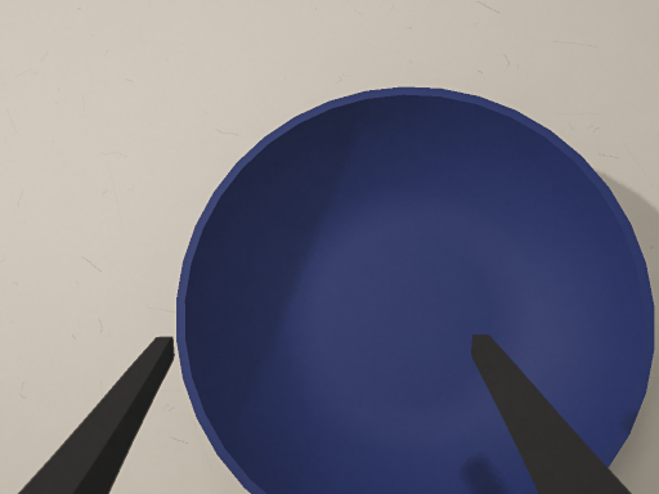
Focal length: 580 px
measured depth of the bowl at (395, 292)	208 mm.
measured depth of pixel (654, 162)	212 mm.
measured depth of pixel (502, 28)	231 mm.
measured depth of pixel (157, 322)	221 mm.
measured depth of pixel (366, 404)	201 mm.
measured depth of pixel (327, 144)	205 mm.
